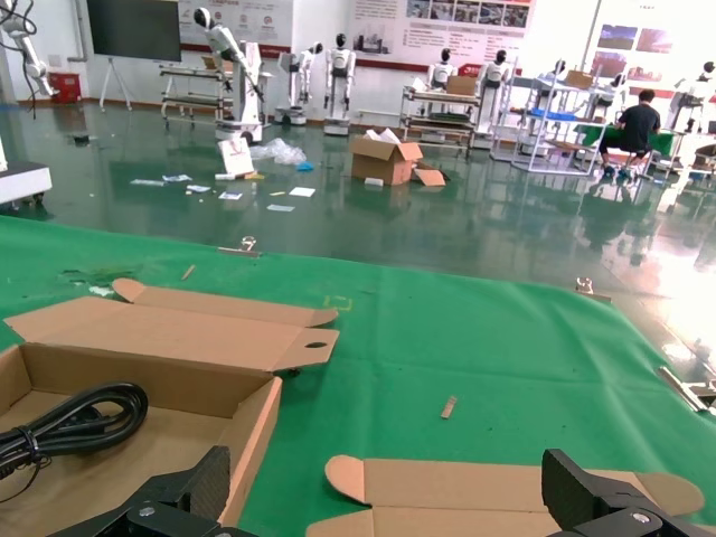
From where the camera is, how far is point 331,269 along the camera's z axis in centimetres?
70.5

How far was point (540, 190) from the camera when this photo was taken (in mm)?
4162

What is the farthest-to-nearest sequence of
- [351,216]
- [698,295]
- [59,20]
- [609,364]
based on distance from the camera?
[59,20], [351,216], [698,295], [609,364]

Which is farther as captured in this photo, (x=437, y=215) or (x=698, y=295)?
(x=437, y=215)

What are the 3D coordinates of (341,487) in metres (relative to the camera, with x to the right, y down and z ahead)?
(-0.014, 0.166, 0.335)

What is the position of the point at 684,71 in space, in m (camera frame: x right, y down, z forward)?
(3.488, -2.162, 4.670)

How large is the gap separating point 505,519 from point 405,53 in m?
5.761

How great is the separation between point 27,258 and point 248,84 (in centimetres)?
482.6

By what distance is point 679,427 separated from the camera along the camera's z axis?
0.435 metres

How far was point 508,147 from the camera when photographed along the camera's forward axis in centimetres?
526.5

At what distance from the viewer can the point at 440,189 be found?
13.249ft

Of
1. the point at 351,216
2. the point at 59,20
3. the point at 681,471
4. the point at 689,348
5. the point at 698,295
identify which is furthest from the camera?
the point at 59,20

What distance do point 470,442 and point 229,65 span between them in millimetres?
5419

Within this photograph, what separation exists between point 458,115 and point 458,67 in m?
0.614

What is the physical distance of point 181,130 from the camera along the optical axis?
17.042 ft

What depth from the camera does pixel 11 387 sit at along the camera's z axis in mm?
380

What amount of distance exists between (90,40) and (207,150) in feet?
8.053

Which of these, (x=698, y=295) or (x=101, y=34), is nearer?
(x=698, y=295)

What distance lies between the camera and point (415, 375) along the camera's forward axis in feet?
1.574

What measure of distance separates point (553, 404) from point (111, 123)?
5.852 meters

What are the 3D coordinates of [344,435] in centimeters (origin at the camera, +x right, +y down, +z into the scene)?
(-1.5, 14.7, 39.1)

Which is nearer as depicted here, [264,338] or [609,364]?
[264,338]

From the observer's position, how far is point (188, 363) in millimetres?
385
